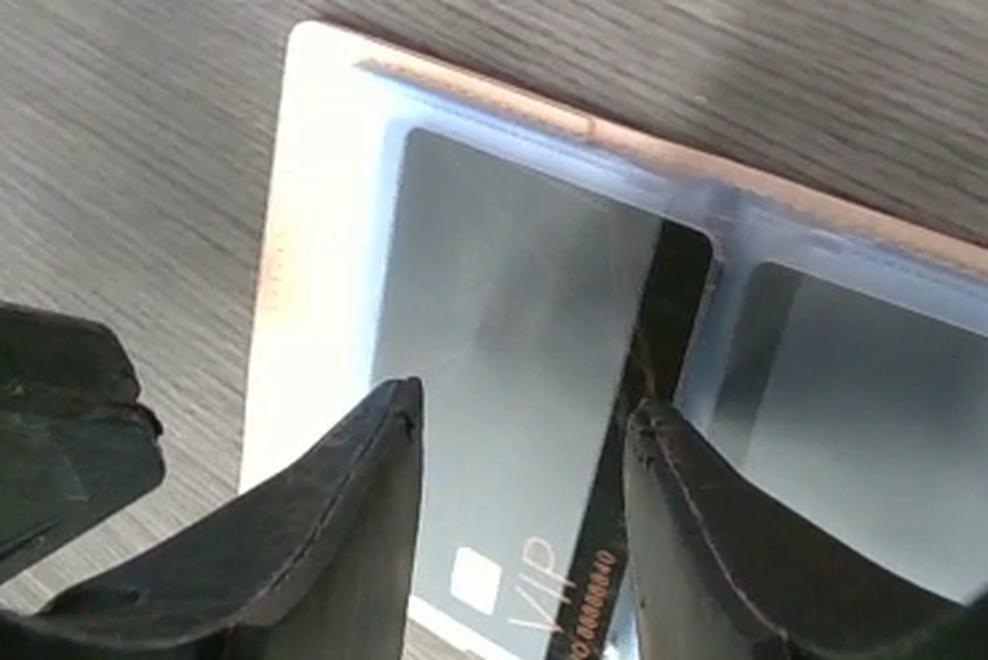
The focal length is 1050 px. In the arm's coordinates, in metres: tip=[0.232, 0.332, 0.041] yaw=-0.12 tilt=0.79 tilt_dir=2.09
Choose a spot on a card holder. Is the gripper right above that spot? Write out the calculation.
Card holder: at (965, 410)
Where the gripper would land: (597, 367)
Gap right in the image: about 0.056 m
Gap up in the image: about 0.004 m
Image right, in the arm's axes = (cos(yaw), sin(yaw)) = (cos(-0.12), sin(-0.12)) = (0.993, -0.120)
Image up, in the arm's axes = (-sin(yaw), cos(yaw)) = (0.120, 0.993)
Move = gap right * image right + gap up * image up = 0.056 * (0.993, -0.120) + 0.004 * (0.120, 0.993) = (0.056, -0.003) m
Target = tip + move = (0.232, 0.332) + (0.056, -0.003) = (0.288, 0.329) m
Distance to move = sqrt(0.056^2 + (-0.003)^2) = 0.056 m
Lined up (within 0.02 m)? 0.056 >= 0.02, so no
